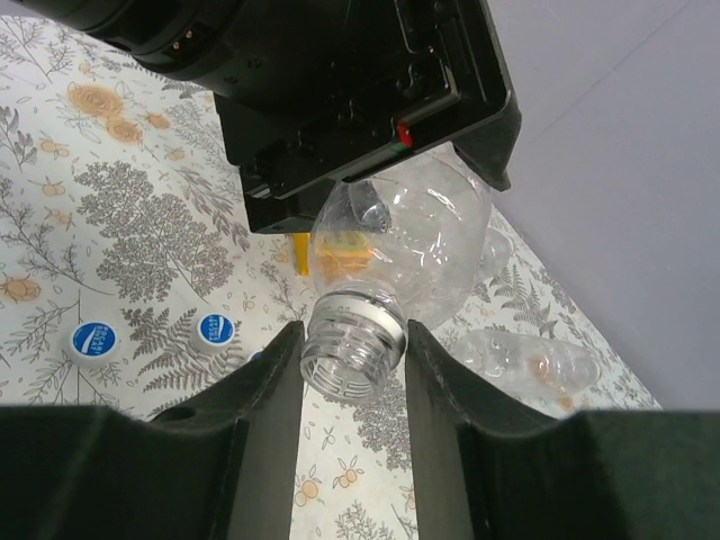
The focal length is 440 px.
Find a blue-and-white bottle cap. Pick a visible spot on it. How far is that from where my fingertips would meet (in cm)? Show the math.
Where the fingertips would meet: pixel (356, 331), depth ≈ 14.9 cm
Blue-and-white bottle cap: pixel (93, 345), depth ≈ 29.0 cm
Forward = object depth − fingertip depth = 29.0 − 14.9 = 14.1 cm
Right of the fingertips ≈ -17.5 cm
Down from the fingertips ≈ 2.8 cm
Straight-line distance = √(forward² + right² + down²) = √(14.1² + (-17.5)² + 2.8²) = 22.6 cm
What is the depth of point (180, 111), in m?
0.467
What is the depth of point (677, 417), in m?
0.034
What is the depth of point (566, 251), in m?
0.663
